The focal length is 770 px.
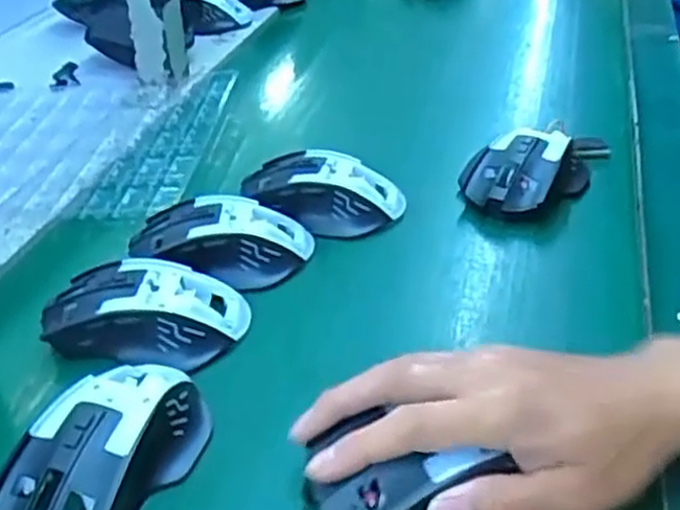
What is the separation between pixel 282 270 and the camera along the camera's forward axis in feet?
1.603

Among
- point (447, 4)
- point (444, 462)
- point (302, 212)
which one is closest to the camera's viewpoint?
point (444, 462)

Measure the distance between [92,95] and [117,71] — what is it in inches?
2.33

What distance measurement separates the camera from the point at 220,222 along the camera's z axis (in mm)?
483

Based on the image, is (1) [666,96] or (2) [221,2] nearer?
(1) [666,96]

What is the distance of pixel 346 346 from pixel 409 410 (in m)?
0.158

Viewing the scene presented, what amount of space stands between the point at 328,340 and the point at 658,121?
371 millimetres

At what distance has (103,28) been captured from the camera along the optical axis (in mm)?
759

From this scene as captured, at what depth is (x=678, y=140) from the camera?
62.4 cm

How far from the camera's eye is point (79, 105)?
70.6cm

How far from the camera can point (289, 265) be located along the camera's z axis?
1.613ft

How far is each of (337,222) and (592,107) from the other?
29.2 cm

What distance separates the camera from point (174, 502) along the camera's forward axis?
37.8cm

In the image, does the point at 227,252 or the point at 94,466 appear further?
the point at 227,252

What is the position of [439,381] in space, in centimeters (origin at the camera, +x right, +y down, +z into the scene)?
(4.3, 5.5, 33.6)

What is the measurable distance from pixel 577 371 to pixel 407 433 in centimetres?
8.2

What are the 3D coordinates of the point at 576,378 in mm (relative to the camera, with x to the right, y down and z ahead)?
(102, 53, 335)

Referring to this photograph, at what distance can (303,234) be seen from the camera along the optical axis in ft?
1.675

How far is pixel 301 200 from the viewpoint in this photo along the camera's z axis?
525 millimetres

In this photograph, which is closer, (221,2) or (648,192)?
(648,192)

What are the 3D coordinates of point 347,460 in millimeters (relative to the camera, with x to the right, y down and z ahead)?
(3, 85, 322)

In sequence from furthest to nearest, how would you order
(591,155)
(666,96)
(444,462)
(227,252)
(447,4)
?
(447,4) → (666,96) → (591,155) → (227,252) → (444,462)

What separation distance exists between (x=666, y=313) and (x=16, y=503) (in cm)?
36.2
